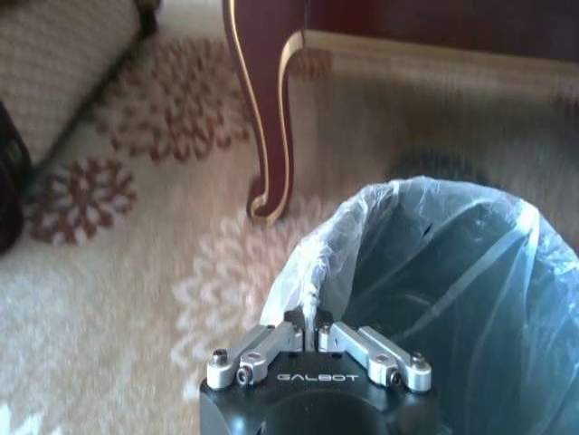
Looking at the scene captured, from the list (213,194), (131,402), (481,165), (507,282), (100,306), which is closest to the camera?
(507,282)

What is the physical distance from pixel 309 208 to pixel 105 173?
532 millimetres

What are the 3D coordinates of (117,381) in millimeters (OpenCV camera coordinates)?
(-297, 210, 495)

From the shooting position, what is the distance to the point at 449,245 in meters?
0.270

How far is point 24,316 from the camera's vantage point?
0.544 meters

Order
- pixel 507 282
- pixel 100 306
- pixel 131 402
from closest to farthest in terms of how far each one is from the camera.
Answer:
pixel 507 282 < pixel 131 402 < pixel 100 306

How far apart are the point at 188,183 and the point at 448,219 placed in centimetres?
65.3

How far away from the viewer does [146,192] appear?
73.9 centimetres

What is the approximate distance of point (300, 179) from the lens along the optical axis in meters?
0.816

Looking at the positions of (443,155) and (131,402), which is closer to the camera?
(131,402)

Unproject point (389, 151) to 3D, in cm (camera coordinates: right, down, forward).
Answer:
(29.8, -15.1, 89.5)

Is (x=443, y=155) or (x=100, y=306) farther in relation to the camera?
(x=443, y=155)

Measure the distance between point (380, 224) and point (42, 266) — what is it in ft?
2.256

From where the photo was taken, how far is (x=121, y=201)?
0.716 metres

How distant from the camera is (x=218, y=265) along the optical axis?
647 millimetres

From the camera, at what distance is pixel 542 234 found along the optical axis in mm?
239

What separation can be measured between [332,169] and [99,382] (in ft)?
2.115

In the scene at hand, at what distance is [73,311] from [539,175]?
1232 mm

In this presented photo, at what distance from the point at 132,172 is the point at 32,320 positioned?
33.1 cm

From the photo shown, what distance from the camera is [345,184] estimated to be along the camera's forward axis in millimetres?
817

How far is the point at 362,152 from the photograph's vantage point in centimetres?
88.4

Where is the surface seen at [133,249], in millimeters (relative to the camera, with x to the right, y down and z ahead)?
(-351, 53, 649)

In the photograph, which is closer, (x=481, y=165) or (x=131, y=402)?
(x=131, y=402)
